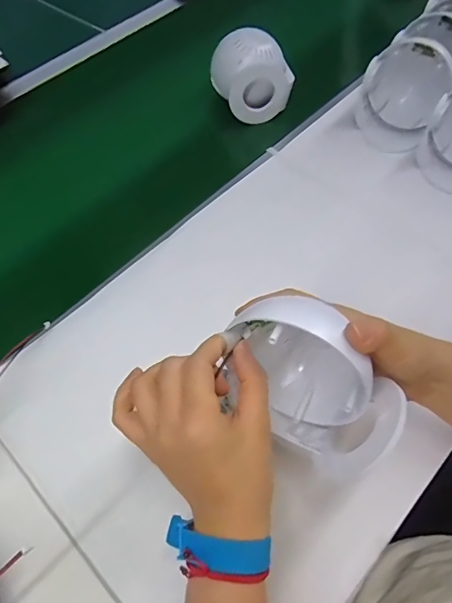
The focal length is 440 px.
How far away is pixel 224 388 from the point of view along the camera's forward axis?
30.5 centimetres

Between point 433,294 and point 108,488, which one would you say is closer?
point 108,488

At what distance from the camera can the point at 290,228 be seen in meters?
0.605

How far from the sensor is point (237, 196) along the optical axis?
621 millimetres

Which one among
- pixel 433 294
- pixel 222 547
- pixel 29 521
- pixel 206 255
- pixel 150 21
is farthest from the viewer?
pixel 150 21

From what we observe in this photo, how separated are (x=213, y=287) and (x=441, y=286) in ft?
0.907

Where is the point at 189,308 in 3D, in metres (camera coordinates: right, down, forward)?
(-0.047, 0.009, 0.569)

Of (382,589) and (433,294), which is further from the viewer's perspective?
(433,294)

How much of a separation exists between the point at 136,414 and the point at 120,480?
0.534 feet

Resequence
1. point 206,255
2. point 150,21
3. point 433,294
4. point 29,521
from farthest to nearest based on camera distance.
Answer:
point 150,21, point 206,255, point 433,294, point 29,521

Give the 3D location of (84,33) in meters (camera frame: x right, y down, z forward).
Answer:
(-0.254, -0.479, 0.797)

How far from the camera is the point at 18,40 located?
2.629 feet

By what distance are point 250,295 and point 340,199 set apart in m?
0.175

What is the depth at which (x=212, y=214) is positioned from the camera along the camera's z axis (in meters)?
0.614

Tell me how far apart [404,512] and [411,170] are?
0.422m

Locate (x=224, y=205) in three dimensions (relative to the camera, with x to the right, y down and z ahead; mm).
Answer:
(-1, -134, 618)

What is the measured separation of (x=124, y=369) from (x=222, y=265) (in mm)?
192

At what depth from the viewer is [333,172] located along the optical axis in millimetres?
617

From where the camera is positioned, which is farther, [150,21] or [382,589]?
[150,21]

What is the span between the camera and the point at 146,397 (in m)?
0.292

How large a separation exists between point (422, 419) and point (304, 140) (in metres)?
0.415

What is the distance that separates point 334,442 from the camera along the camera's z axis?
33.5 cm

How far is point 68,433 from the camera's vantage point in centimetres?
42.9
